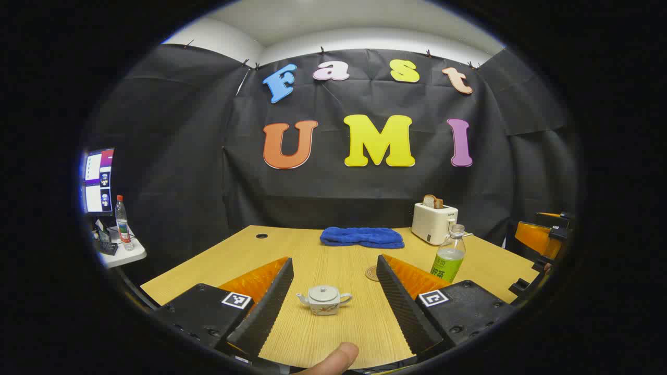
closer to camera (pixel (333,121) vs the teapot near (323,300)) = The teapot near (323,300)
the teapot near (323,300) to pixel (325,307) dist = 2.2 centimetres
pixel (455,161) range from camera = 66.2 centimetres
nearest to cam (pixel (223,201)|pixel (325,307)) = Pixel (325,307)
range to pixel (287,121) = 82.4 centimetres
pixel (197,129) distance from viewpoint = 62.1 centimetres
